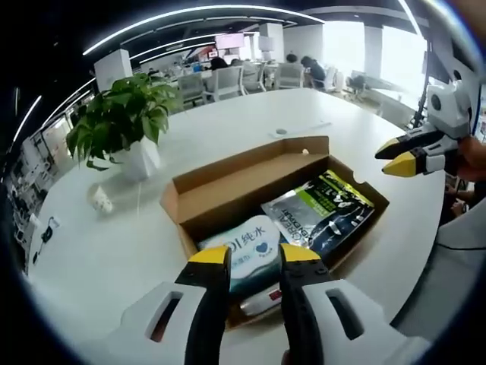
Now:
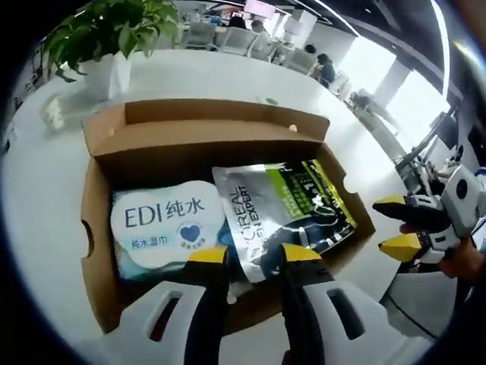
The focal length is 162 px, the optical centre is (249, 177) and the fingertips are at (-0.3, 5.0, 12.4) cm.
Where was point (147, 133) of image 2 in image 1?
[204, 196]
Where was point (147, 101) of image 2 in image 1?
[190, 172]
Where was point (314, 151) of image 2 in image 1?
[326, 164]
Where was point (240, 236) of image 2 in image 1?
[292, 239]
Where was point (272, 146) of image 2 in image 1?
[295, 175]
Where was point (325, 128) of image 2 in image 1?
[327, 143]
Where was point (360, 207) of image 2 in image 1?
[371, 190]
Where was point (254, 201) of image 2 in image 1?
[295, 216]
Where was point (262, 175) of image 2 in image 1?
[295, 197]
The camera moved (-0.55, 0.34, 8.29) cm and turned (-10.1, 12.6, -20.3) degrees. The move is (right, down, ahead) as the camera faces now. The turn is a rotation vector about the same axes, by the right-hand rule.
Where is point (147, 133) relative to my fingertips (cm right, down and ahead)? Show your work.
In image 1: (204, 196)
Lens distortion: too large to triangulate
Depth ≈ 16.2 cm
Right of the camera ≈ -12.4 cm
Down from the camera ≈ -5.3 cm
Offset = (right, down, depth) - fingertips = (-12.4, -5.3, 16.2) - (-0.3, 5.0, 12.4) = (-12.1, -10.3, 3.8) cm
Between the fingers? no
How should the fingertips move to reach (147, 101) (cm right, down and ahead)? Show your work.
In image 1: (190, 172)
Lens distortion: too large to triangulate
Depth ≈ 20.9 cm
Right of the camera ≈ -17.1 cm
Down from the camera ≈ -12.7 cm
Offset = (right, down, depth) - fingertips = (-17.1, -12.7, 20.9) - (-0.3, 5.0, 12.4) = (-16.8, -17.7, 8.5) cm
Between the fingers? no
